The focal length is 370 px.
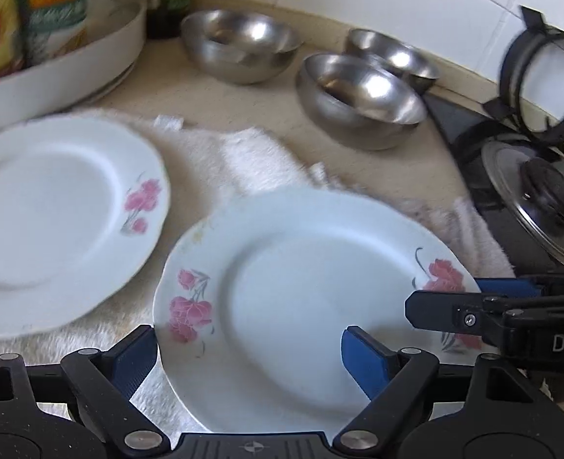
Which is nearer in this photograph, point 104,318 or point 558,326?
point 558,326

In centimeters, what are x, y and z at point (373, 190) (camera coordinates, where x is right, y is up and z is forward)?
(7.3, 3.1, 28.1)

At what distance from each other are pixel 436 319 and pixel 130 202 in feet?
0.587

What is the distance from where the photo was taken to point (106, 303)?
0.548 ft

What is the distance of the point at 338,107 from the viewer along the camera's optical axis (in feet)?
0.851

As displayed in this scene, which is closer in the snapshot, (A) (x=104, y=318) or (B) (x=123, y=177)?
(A) (x=104, y=318)

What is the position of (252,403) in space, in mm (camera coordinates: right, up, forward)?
(-11, -71, 137)

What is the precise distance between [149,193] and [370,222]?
0.429 ft

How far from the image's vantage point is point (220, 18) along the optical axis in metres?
0.332

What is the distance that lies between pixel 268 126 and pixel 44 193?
187 millimetres

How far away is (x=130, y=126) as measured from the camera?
10.10 inches

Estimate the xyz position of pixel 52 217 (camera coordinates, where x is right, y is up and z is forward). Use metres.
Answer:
(-0.137, 0.008, 0.188)

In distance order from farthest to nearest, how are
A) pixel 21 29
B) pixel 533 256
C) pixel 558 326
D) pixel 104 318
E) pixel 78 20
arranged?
pixel 533 256
pixel 78 20
pixel 21 29
pixel 104 318
pixel 558 326

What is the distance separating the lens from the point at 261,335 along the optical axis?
159 mm

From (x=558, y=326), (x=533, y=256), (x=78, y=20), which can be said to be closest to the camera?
(x=558, y=326)

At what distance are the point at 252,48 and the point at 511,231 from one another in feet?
1.015

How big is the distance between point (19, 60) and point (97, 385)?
26.3 centimetres

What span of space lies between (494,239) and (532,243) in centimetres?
7.2

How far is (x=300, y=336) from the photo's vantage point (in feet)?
0.535

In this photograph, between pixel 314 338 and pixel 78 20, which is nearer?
pixel 314 338

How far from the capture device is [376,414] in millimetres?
68

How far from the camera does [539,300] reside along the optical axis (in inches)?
4.39

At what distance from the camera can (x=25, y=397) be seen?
0.199ft
